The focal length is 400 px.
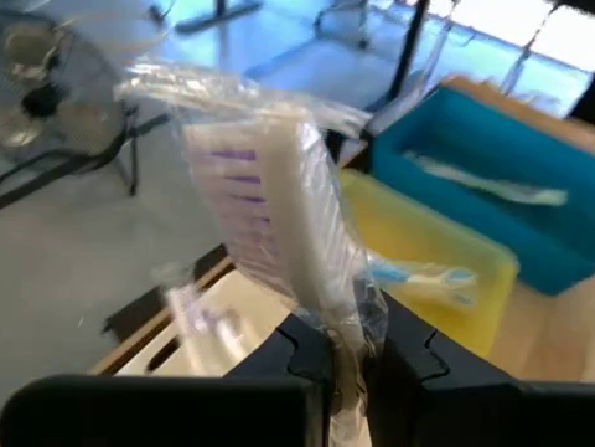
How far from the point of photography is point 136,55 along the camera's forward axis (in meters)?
2.242

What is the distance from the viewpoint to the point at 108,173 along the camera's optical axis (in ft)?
5.359

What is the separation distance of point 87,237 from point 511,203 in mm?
1366

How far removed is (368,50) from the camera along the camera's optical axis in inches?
104.68

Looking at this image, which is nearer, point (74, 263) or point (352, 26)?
point (74, 263)

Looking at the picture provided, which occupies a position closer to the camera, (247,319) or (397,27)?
(247,319)

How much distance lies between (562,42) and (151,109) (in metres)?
2.625

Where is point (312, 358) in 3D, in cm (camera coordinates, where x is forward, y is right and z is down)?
(6.4, 0.2, 2.1)

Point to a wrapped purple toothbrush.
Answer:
(269, 204)

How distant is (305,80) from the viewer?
2.310 meters

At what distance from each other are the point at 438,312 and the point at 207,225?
4.097ft

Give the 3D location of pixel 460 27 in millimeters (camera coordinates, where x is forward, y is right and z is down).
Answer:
(2910, 1191, -1428)

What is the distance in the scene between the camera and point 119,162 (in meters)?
1.665

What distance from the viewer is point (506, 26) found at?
9.029 ft

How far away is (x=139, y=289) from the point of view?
4.285 ft

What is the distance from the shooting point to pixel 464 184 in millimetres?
495

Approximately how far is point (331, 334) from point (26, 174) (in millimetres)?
1861
